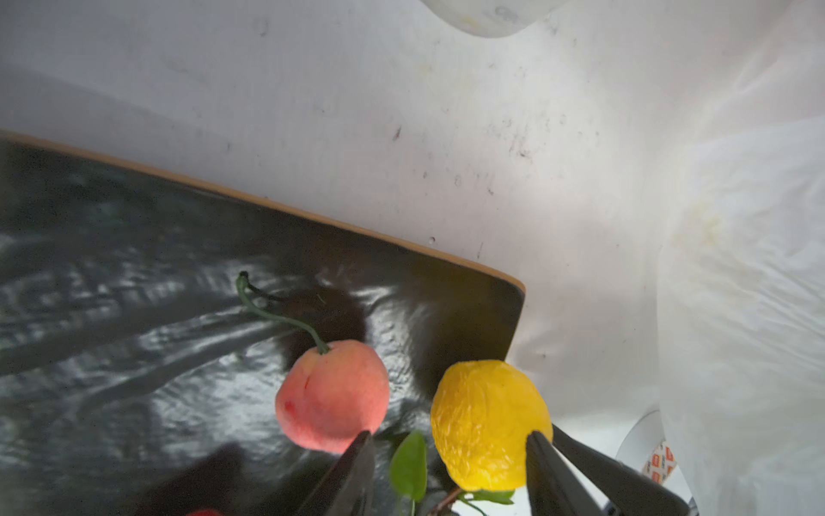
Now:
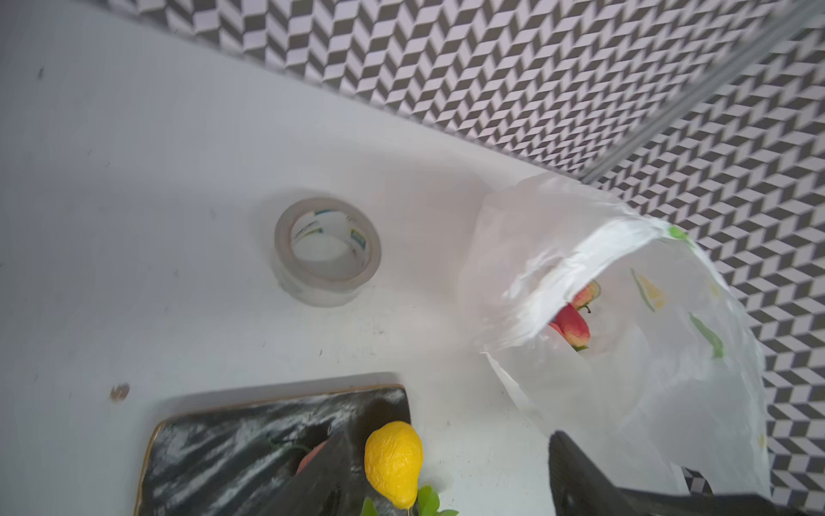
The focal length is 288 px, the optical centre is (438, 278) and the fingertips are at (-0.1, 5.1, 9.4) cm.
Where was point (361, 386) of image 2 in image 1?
[457, 257]
